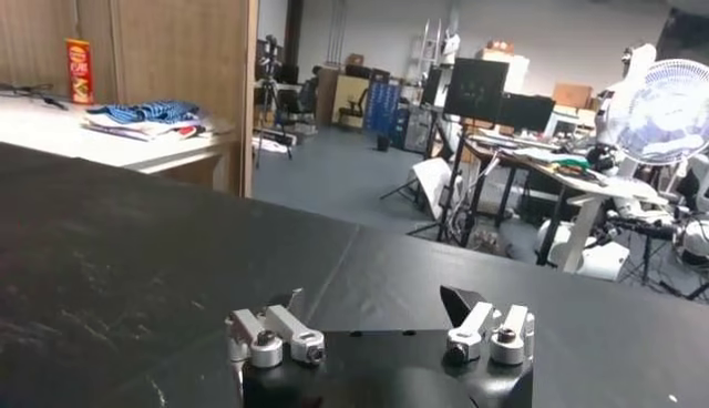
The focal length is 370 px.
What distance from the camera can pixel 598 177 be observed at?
57.93 inches

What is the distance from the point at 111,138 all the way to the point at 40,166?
0.303m

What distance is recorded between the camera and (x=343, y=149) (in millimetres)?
5497

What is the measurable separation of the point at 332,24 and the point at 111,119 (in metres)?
6.427

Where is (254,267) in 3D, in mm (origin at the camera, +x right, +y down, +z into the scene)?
(-125, 70, 444)

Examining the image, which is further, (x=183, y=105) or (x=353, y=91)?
(x=353, y=91)

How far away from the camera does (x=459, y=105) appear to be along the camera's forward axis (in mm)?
2093

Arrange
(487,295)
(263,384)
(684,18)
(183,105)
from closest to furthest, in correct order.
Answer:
1. (263,384)
2. (487,295)
3. (183,105)
4. (684,18)

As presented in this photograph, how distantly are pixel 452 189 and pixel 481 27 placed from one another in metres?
5.460

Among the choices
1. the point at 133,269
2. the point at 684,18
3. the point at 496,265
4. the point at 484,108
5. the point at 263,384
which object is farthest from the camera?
the point at 684,18

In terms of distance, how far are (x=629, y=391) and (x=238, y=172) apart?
1.117 metres

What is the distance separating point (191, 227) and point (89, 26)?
1.662 meters

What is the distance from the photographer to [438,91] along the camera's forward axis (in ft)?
9.289

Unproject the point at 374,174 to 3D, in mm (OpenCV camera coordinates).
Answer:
(217, -416, 4331)

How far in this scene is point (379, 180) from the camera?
160.89 inches

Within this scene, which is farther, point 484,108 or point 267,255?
point 484,108

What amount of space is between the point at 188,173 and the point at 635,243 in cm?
374.6

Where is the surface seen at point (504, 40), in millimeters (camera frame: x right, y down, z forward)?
(2614, -2987, 6403)

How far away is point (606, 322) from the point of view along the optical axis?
0.452 meters

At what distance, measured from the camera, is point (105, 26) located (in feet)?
4.435

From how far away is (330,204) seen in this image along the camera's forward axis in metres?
3.134

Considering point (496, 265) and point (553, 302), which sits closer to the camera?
point (553, 302)

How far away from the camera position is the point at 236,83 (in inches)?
56.56
